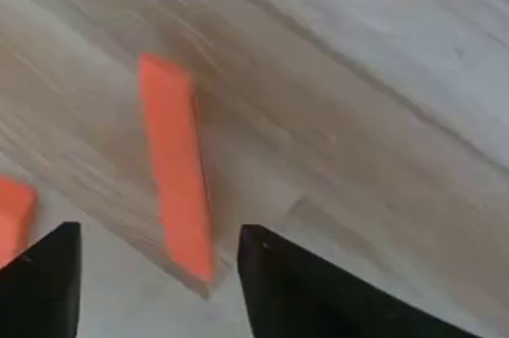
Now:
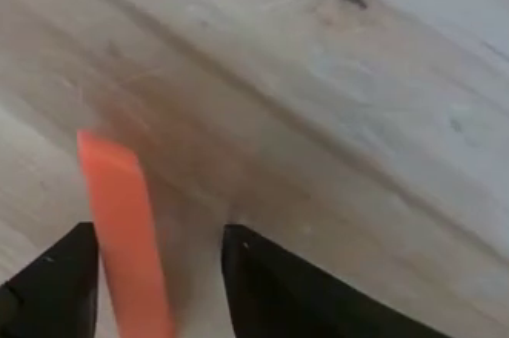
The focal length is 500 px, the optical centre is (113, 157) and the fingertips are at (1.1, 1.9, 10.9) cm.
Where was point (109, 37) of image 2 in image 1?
out of view
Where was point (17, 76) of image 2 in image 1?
[97, 10]
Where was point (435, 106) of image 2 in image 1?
[443, 37]
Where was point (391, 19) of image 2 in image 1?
out of view
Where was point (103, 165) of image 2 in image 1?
[158, 84]
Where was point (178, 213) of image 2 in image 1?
[224, 125]
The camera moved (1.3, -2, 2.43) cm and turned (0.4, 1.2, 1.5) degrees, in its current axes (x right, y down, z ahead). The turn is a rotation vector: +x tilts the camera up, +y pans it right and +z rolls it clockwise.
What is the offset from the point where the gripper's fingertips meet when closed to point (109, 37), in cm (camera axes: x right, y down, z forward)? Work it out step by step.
In image 1: out of view, so can't triangulate
Depth by eye ≈ 10.3 cm
Right of the camera = (x − centre x) × depth ÷ focal length = (109 − 113) × 10.3 ÷ 500 = -0.1 cm
Down from the camera = (y − centre y) × depth ÷ focal length = (37 − 157) × 10.3 ÷ 500 = -2.5 cm
Offset = (right, down, depth) − fingertips = (-0.1, -2.5, 10.3) − (1.1, 1.9, 10.9) = (-1.2, -4.4, -0.6) cm
Between the fingers? no
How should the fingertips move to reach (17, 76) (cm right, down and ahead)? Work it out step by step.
In image 1: (97, 10)
Lens distortion: small
Without the rotation = (97, 10) rotated by (-0.4, -1.2, -1.5) degrees = (83, 14)
Shift in x = 83 − 17 = 66 px
Pixels from centre = 83 − 113 = -30 px
Depth = (focal length × move right − pixels from centre × move ahead) ÷ shift = (500 × 1.3 − (-30) × 2.43) ÷ 66 = (650 − (-72.9)) ÷ 66 = 722.9 ÷ 66 = 11.0 cm
Right of the camera = (x − centre x) × depth ÷ focal length = (17 − 113) × 11.0 ÷ 500 = -2.1 cm
Down from the camera = (y − centre y) × depth ÷ focal length = (76 − 157) × 11.0 ÷ 500 = -1.8 cm
Offset = (right, down, depth) − fingertips = (-2.1, -1.8, 11.0) − (1.1, 1.9, 10.9) = (-3.2, -3.7, 0.1) cm
Between the fingers? no
